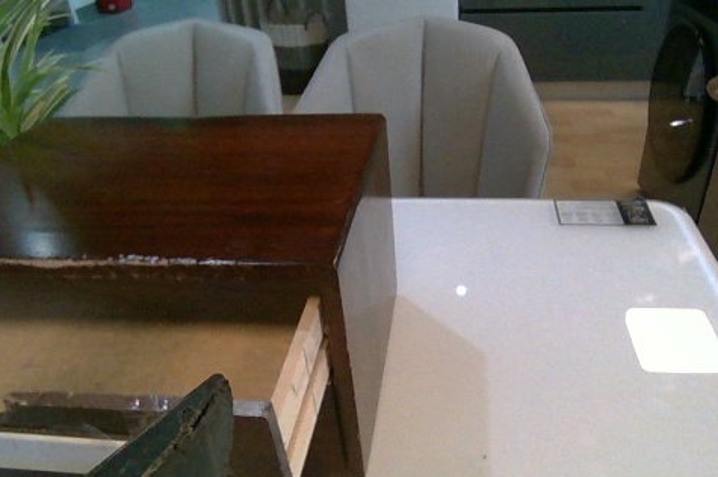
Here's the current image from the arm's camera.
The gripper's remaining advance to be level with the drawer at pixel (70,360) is 25.5 cm.
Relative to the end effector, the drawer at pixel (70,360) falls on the left.
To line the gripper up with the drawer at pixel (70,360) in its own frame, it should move 26.3 cm left and 20.4 cm down.
